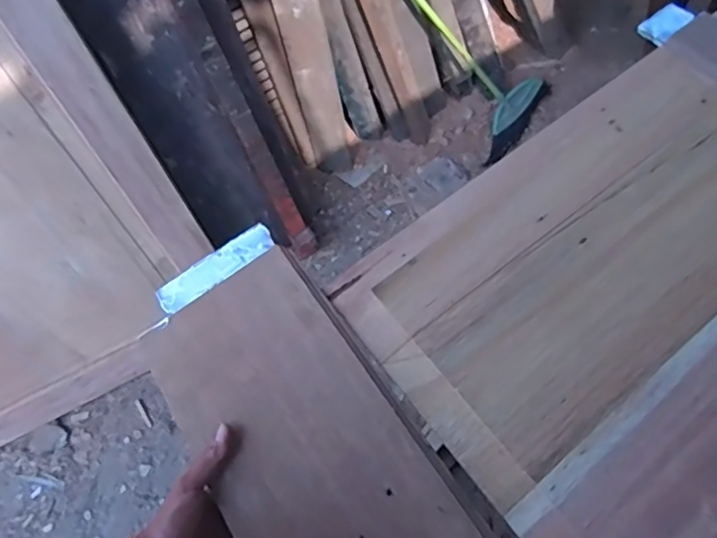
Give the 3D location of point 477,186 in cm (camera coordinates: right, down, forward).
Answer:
(14.9, -10.3, 70.7)

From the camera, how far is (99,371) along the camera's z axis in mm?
1482

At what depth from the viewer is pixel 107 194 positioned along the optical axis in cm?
123.8

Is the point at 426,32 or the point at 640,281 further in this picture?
the point at 426,32

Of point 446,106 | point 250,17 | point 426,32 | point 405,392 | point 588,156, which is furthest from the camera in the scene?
point 446,106

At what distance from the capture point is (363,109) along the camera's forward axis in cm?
170.6

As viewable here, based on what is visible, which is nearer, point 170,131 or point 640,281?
point 640,281

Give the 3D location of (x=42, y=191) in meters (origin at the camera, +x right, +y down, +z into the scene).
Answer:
(-0.633, -0.157, 1.189)

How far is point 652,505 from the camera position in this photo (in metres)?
0.520

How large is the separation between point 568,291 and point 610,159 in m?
0.197

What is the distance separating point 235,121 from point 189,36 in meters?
0.211

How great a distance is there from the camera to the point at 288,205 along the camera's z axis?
1.518 meters

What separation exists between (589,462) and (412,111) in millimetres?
1401

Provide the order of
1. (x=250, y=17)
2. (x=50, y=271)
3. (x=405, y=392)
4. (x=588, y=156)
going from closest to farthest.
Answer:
(x=405, y=392) < (x=588, y=156) < (x=50, y=271) < (x=250, y=17)

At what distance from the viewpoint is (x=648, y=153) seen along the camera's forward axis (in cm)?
69.7

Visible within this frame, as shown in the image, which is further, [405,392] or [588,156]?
[588,156]

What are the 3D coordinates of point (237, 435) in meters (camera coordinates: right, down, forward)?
(-0.121, 0.167, 0.593)

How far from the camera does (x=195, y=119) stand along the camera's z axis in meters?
1.328

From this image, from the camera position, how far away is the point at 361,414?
0.581 m

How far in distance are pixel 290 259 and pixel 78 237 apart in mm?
792

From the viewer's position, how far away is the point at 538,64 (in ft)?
6.150

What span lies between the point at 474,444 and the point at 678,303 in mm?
269

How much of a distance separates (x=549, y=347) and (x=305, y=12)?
1103 millimetres
